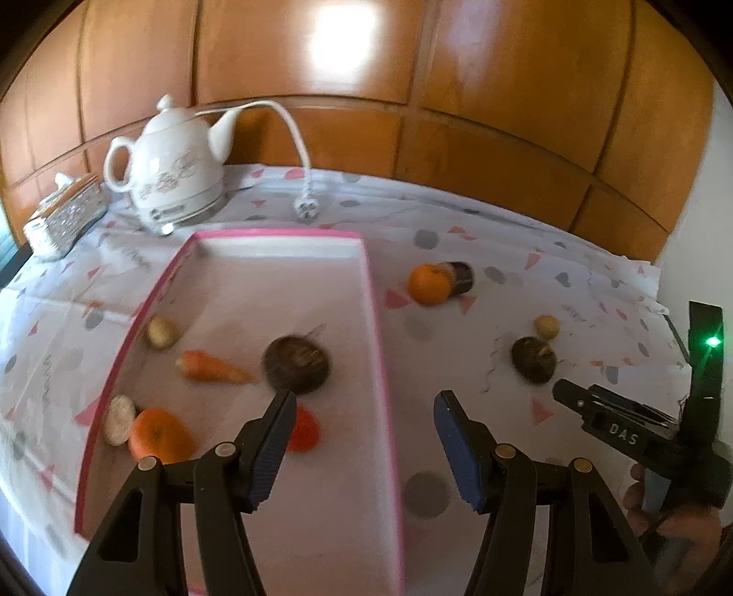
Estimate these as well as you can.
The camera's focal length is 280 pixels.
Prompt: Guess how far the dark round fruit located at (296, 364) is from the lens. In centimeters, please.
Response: That's 17.0 cm.

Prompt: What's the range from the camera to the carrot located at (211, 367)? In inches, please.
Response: I'd estimate 6.6 in.

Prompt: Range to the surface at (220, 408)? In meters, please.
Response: The surface at (220, 408) sits about 0.163 m away.

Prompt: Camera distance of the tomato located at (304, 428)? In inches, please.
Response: Somewhere near 5.7 in.

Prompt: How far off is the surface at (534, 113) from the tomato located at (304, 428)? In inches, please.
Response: Roughly 21.4 in.

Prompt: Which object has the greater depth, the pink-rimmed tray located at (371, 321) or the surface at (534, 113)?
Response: It's the surface at (534, 113).

